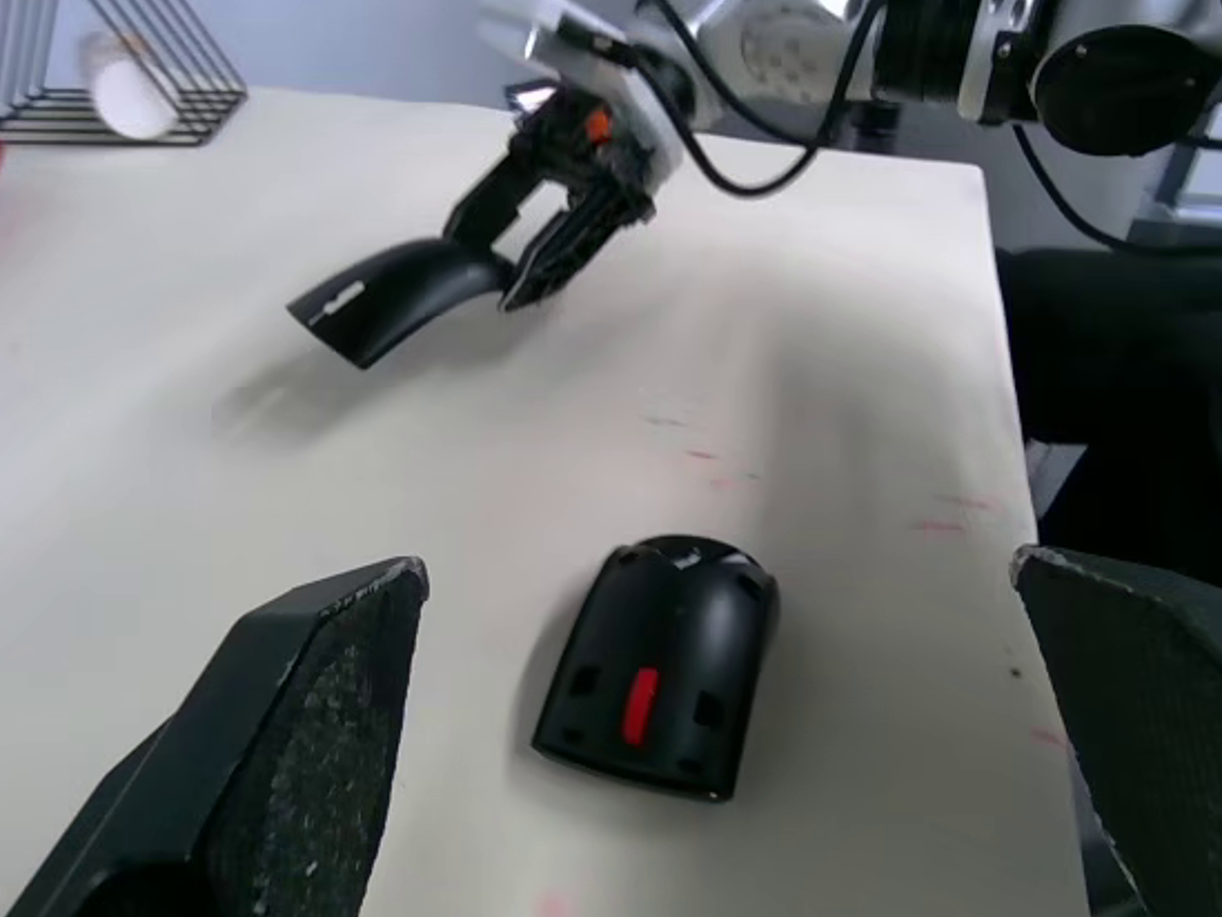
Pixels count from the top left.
Would you mind estimating how wide the Lenovo mouse cover @ (655,677) is? (Unit: centimetres)
5.7 centimetres
